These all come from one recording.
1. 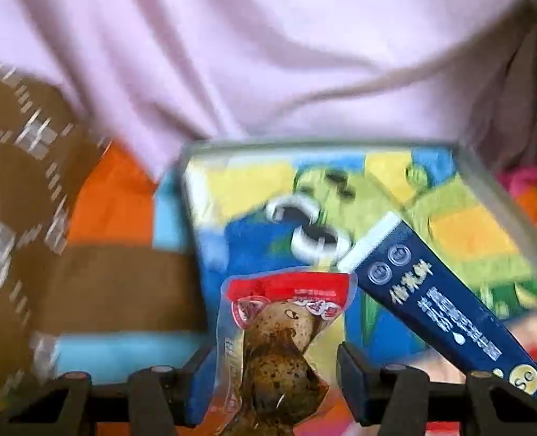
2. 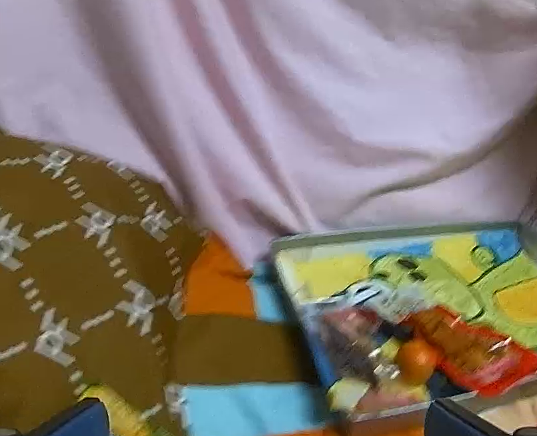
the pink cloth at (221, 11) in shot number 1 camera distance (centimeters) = 32.3
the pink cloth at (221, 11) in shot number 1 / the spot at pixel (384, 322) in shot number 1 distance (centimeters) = 29.8
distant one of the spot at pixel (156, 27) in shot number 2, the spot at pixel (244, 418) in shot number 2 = spot at pixel (156, 27) in shot number 2
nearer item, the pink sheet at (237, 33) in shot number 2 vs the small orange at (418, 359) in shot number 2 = small orange
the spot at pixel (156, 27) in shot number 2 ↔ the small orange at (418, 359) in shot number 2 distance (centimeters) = 37.8
